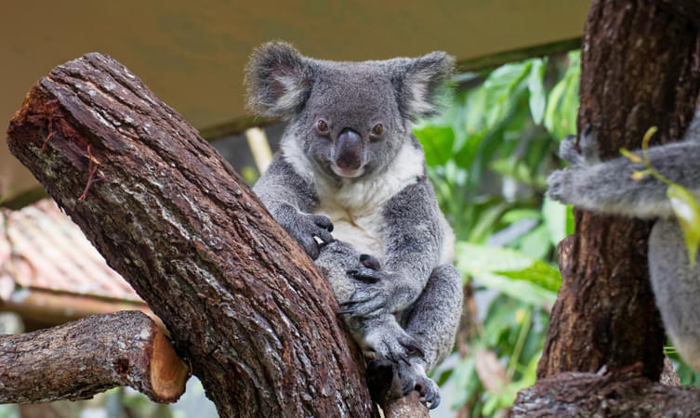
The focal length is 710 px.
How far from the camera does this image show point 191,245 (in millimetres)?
2396

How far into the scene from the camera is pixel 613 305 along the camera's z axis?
2.17m

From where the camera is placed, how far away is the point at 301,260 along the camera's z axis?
2654 millimetres

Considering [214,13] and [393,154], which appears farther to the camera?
[214,13]

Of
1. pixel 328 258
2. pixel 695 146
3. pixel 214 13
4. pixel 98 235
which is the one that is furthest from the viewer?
pixel 214 13

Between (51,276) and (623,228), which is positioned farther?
(51,276)

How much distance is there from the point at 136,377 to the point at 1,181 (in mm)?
4457

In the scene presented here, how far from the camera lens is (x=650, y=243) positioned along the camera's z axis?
2133mm

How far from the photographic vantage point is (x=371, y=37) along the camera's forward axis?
505cm

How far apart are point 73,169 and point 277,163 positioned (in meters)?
1.27

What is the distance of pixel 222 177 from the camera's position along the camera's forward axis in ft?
8.29

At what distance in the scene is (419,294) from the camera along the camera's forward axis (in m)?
3.19

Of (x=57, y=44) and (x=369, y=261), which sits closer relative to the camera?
(x=369, y=261)

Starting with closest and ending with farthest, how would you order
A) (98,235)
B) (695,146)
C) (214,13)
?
1. (695,146)
2. (98,235)
3. (214,13)

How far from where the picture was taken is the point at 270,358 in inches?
97.0

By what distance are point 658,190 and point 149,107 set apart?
5.53 ft

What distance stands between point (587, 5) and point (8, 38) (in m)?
3.79

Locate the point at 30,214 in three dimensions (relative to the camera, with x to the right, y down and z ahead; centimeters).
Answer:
(-357, 6, 789)

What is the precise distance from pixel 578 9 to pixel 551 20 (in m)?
0.22

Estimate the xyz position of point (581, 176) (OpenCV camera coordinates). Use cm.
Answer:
(70, -10, 215)

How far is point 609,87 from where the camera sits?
1940 mm

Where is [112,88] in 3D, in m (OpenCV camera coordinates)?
(-0.82, -0.41, 2.42)

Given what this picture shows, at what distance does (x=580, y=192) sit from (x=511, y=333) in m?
5.13
